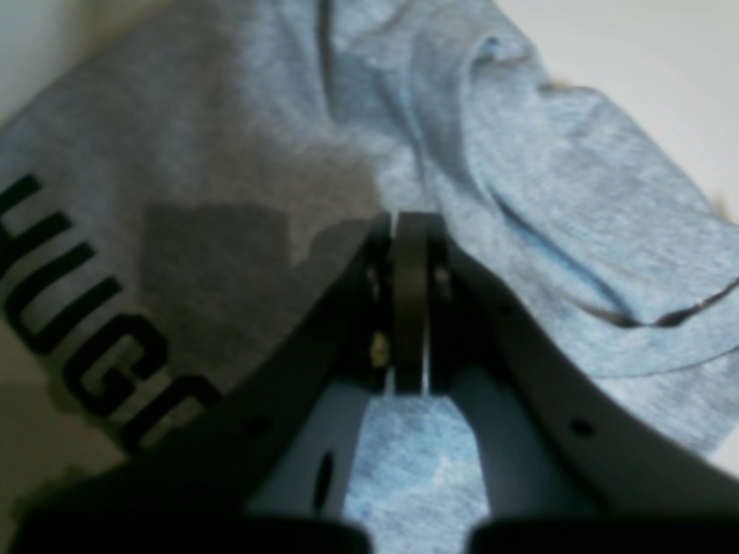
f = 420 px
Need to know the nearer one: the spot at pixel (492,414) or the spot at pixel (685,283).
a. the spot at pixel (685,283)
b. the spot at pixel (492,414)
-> b. the spot at pixel (492,414)
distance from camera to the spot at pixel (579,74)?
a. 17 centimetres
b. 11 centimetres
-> a. 17 centimetres
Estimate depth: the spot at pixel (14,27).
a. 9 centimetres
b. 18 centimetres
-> b. 18 centimetres
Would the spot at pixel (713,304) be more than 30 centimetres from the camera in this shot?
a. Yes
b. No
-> b. No
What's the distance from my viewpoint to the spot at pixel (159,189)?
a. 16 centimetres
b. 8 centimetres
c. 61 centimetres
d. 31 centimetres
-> a. 16 centimetres
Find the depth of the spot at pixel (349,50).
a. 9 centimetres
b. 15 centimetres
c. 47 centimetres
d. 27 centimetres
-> b. 15 centimetres
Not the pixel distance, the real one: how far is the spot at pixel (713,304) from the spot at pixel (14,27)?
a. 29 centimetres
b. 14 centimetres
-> a. 29 centimetres
